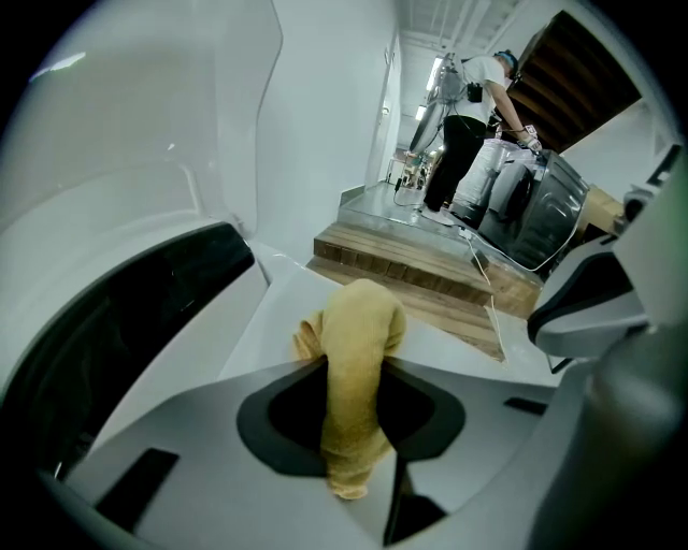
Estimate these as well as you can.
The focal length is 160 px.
depth order pixel 354,264 vs pixel 323,155 - farther: pixel 354,264
distance from camera to pixel 436,262: 83 centimeters
more distant of pixel 441,289 / pixel 309,160: pixel 441,289
pixel 216,347 camera range: 7 centimeters
